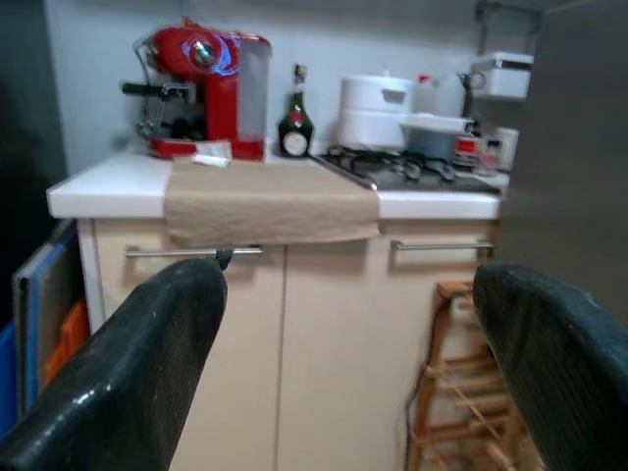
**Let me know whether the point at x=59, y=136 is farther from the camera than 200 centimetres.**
No

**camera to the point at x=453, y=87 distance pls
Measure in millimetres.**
1029 millimetres

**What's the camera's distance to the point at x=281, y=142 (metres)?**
1.047 metres

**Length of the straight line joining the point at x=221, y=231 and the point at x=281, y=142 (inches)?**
20.2 inches

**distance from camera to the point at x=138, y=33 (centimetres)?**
97.2 centimetres

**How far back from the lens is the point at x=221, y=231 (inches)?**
23.3 inches

